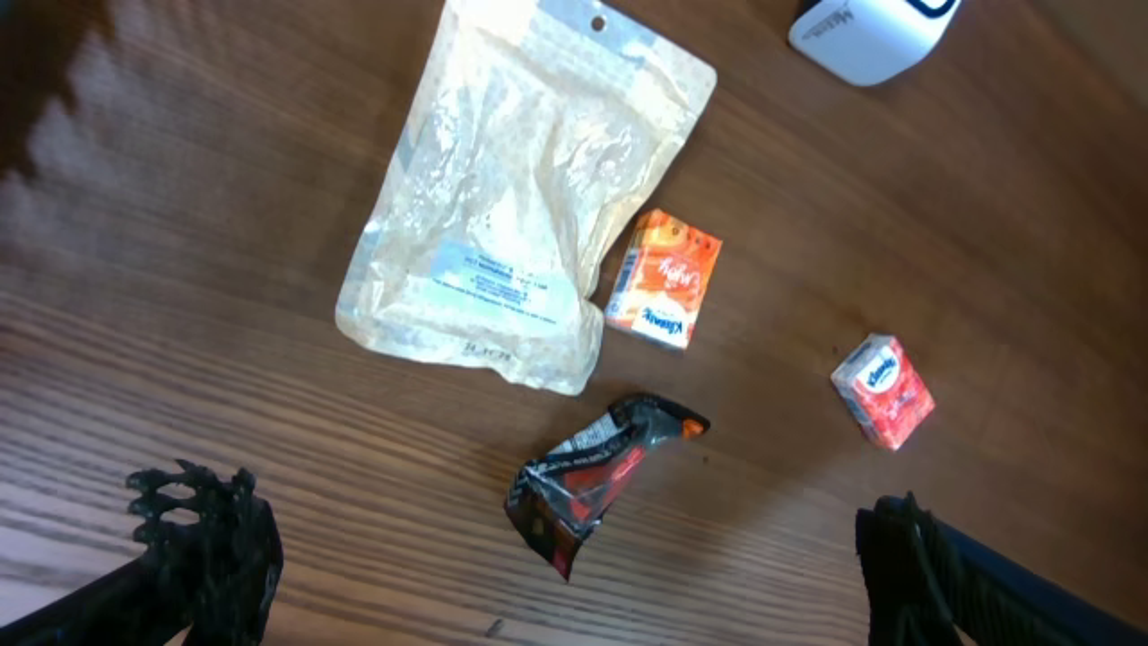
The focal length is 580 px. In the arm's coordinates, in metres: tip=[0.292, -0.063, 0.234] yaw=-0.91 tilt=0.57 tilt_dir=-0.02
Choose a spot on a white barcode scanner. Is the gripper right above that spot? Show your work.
White barcode scanner: at (867, 36)
Going straight down, the gripper lands at: (407, 371)
Error right in the image ≈ 0.291 m
Error up in the image ≈ 0.222 m
Image right, in the arm's axes = (cos(yaw), sin(yaw)) = (cos(-0.91), sin(-0.91)) = (0.614, -0.790)
Image up, in the arm's axes = (-sin(yaw), cos(yaw)) = (0.790, 0.614)
Move = error right × image right + error up × image up = 0.291 × (0.614, -0.790) + 0.222 × (0.790, 0.614) = (0.354, -0.094) m
New position = tip + move = (0.292, -0.063) + (0.354, -0.094) = (0.646, -0.157) m
Length of the move = √(0.354² + (-0.094)²) = 0.366 m
Lined up (within 0.02 m)? 0.366 ≥ 0.02, so no
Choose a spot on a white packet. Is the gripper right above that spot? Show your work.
White packet: at (556, 110)
Going straight down, the gripper lands at: (407, 371)
Error right in the image ≈ 0.076 m
Error up in the image ≈ 0.146 m
Image right, in the arm's axes = (cos(yaw), sin(yaw)) = (cos(-0.91), sin(-0.91)) = (0.614, -0.790)
Image up, in the arm's axes = (-sin(yaw), cos(yaw)) = (0.790, 0.614)
Move = error right × image right + error up × image up = 0.076 × (0.614, -0.790) + 0.146 × (0.790, 0.614) = (0.162, 0.030) m
New position = tip + move = (0.292, -0.063) + (0.162, 0.030) = (0.454, -0.033) m
Length of the move = √(0.162² + 0.030²) = 0.165 m
Lined up (within 0.02 m)? 0.165 ≥ 0.02, so no
